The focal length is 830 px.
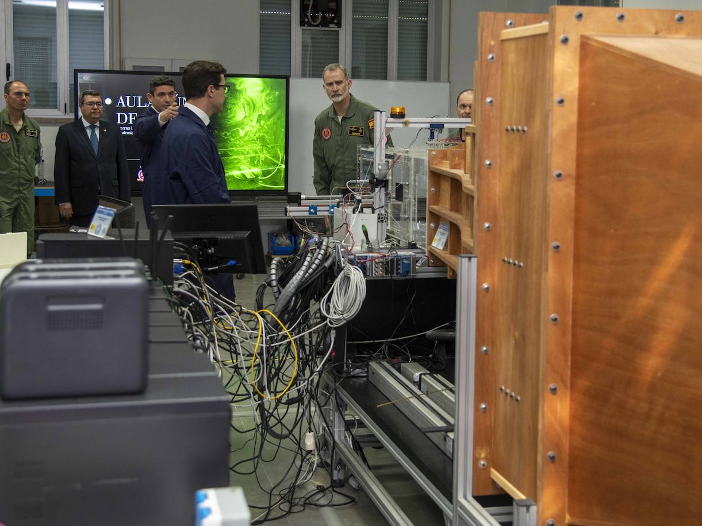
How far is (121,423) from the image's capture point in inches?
47.6

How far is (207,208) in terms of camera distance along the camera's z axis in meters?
2.76

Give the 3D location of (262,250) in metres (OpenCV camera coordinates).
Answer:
(-0.30, -0.04, 2.81)

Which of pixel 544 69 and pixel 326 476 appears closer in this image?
pixel 544 69

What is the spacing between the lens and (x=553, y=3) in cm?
814

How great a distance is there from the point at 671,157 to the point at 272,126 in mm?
6430

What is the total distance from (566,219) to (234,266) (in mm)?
1392

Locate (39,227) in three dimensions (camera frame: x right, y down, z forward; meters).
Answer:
(-2.76, -0.32, 7.39)

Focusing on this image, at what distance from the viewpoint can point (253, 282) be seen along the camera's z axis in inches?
278

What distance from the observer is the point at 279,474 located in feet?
10.7

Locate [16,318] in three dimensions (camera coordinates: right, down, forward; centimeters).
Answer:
(-48, 8, 118)

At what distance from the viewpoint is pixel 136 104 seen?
7.49 meters

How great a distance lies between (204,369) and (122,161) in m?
5.70

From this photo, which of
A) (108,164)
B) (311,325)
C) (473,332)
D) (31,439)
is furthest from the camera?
(108,164)

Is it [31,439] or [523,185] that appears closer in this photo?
[31,439]

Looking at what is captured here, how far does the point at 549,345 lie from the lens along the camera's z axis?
5.67ft

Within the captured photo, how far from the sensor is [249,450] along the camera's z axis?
3.51m

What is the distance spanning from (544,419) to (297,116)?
6.49 m

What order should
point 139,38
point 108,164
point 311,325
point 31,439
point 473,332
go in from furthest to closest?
point 139,38 > point 108,164 > point 311,325 > point 473,332 > point 31,439

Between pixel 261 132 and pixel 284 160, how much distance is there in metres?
0.34

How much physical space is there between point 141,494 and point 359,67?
7979 mm

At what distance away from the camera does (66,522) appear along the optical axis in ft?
3.90
